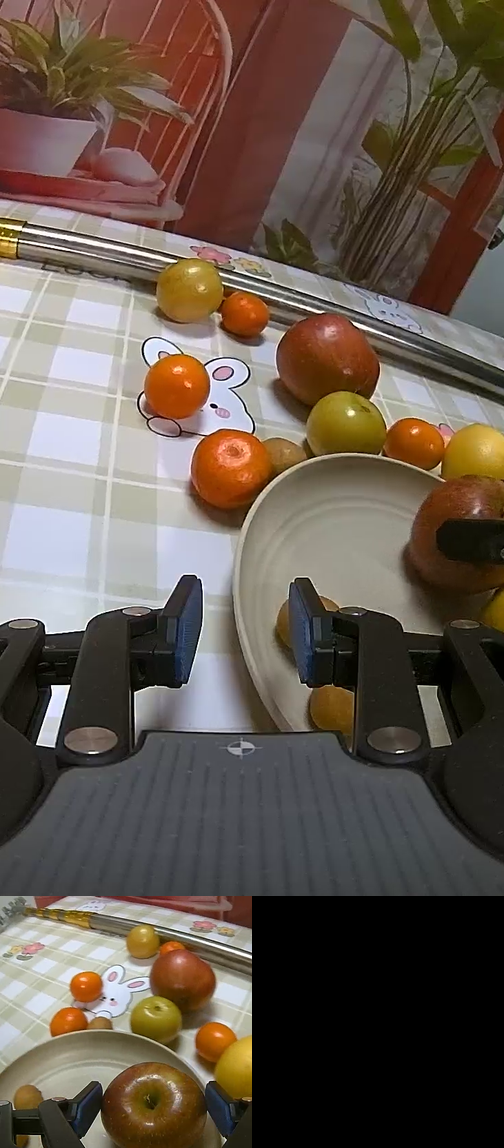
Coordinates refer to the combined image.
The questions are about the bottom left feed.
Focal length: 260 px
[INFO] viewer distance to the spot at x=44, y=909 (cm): 52.4
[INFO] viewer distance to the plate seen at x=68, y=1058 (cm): 23.5
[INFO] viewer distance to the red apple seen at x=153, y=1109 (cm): 12.6
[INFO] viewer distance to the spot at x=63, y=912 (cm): 48.3
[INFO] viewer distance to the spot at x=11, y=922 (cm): 59.5
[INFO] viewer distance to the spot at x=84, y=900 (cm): 59.1
